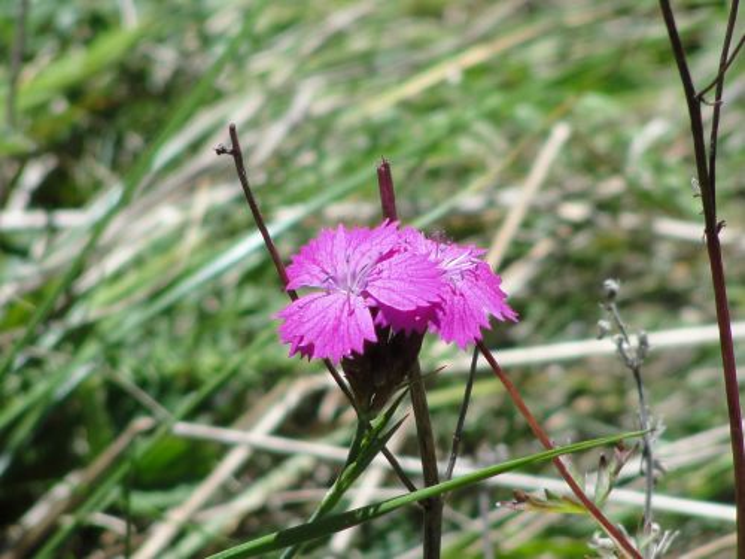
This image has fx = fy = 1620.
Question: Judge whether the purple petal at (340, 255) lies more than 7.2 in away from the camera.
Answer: Yes.

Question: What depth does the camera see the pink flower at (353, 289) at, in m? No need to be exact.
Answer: 0.23 m.

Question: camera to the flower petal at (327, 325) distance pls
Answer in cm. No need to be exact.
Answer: 22 cm.

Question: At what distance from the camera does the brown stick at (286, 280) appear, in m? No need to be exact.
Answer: 0.24 m.

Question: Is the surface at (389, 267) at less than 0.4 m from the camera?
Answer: Yes.

